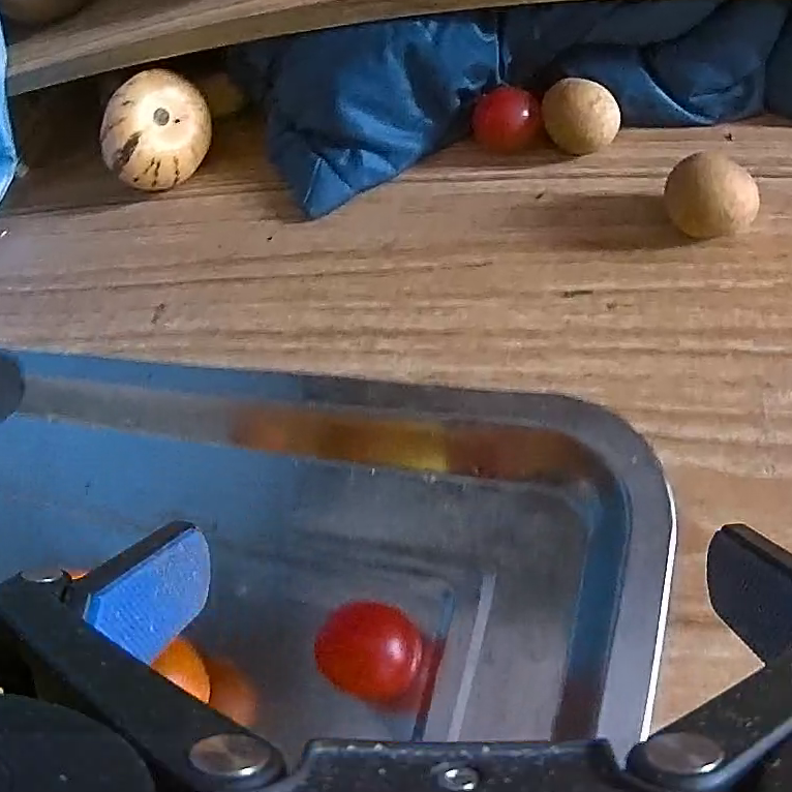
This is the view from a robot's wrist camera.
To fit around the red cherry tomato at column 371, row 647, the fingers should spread 2.6 centimeters.
